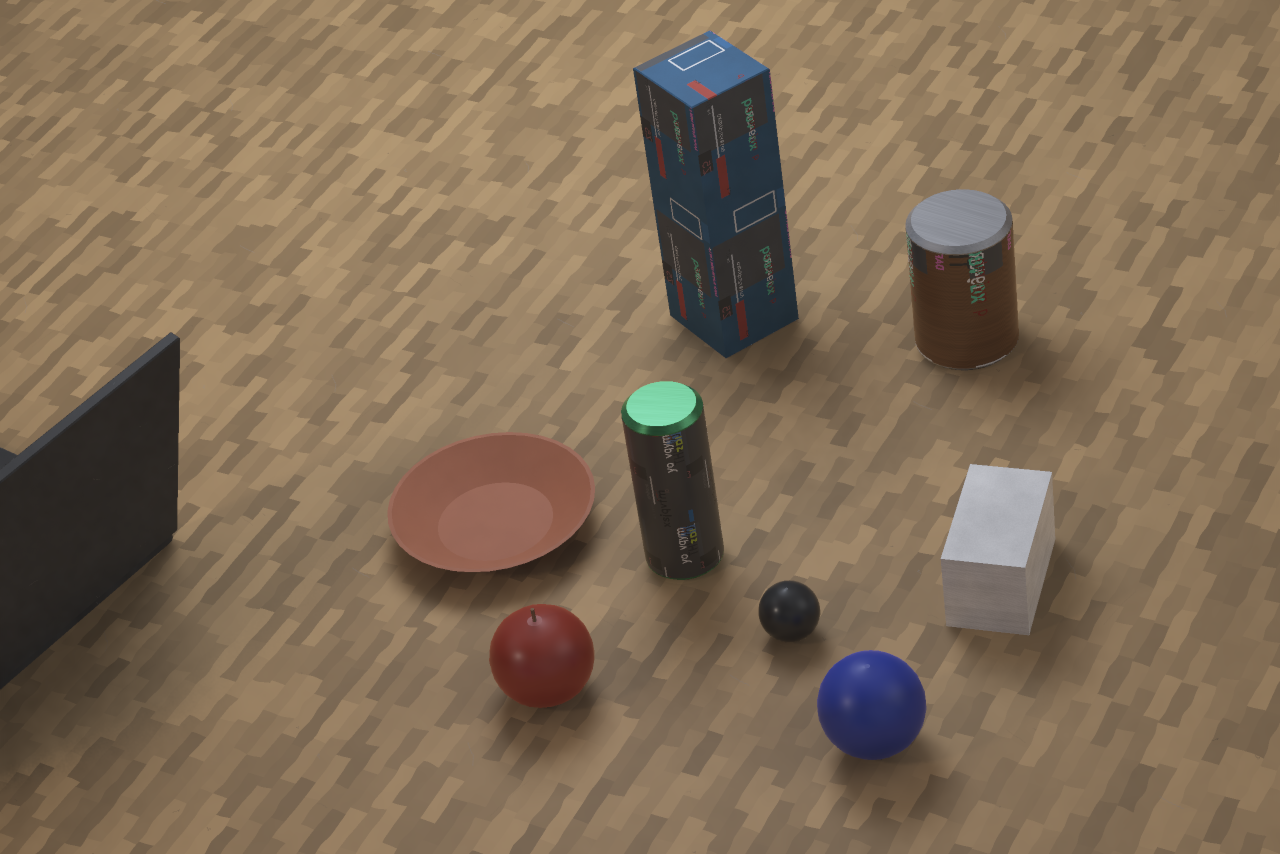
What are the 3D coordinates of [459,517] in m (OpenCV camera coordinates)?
(-0.124, 0.062, 2.033)

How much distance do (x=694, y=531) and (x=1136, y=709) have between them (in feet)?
1.02

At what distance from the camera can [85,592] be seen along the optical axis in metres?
1.99

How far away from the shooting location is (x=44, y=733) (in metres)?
1.93

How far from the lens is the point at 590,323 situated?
86.17 inches

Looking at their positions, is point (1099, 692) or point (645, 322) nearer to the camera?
point (1099, 692)

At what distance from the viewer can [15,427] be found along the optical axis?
7.152 ft

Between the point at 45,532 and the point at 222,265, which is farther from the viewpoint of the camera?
the point at 222,265

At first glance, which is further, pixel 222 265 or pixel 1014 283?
pixel 222 265

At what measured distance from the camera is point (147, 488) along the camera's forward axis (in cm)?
197.9

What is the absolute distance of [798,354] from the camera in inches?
83.84

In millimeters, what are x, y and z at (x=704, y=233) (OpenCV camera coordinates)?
(45, -136, 2070)

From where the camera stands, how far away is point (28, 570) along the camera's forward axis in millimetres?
1901

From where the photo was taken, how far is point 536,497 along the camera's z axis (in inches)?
80.27

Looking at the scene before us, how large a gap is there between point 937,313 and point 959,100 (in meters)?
0.34

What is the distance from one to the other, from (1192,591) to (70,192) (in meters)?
1.01

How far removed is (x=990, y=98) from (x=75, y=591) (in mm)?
840

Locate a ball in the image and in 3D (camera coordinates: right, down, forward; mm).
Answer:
(789,611), at (95, 117, 1877)
